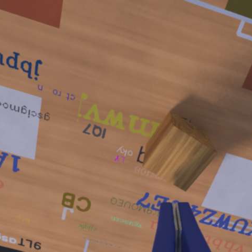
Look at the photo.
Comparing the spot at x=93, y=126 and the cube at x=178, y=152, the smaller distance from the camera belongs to the cube at x=178, y=152.
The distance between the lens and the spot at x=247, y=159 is 14 centimetres.
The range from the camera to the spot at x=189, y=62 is 13 centimetres.
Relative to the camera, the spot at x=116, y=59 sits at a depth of 13 centimetres.
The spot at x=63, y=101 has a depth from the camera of 15 centimetres.
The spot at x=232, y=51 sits 12 centimetres from the camera.
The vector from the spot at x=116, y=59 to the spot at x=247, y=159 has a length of 12 centimetres.
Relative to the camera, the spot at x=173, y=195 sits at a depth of 16 centimetres.
